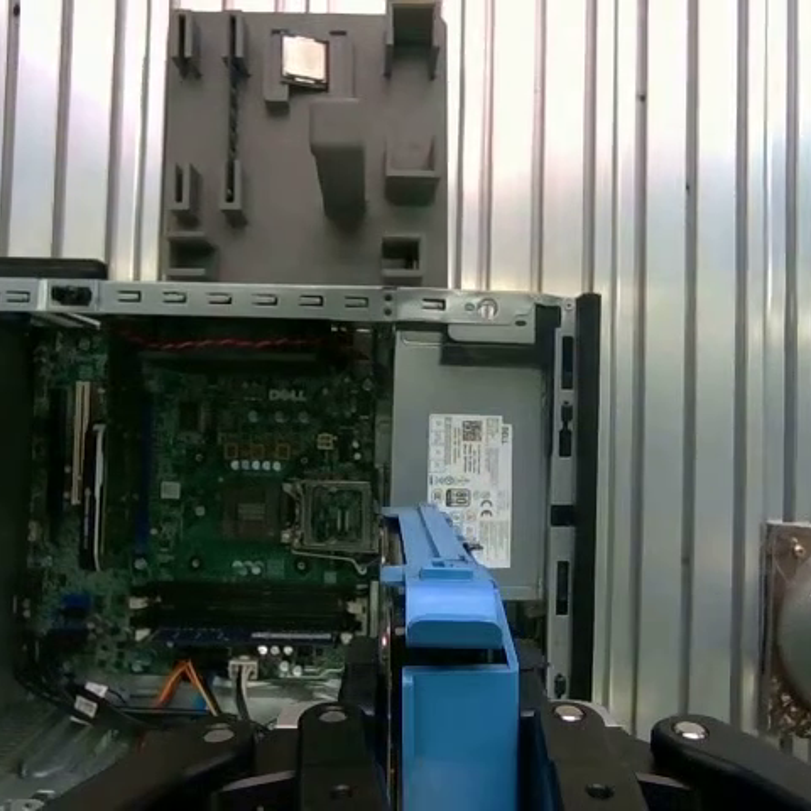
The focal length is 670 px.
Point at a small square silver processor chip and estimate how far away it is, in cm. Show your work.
Position in the image: (303, 51)
Opposite edges: (304, 38), (304, 85)
Size in the image = 85 - 38 = 47 px
Physical size ≈ 3.5 cm
Distance from the camera = focal length * physical size / size in the image = 670 * 3.5 / 47 = 49.9 cm
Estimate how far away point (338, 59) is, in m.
0.491
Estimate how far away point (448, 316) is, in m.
0.330
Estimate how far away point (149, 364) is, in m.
0.472
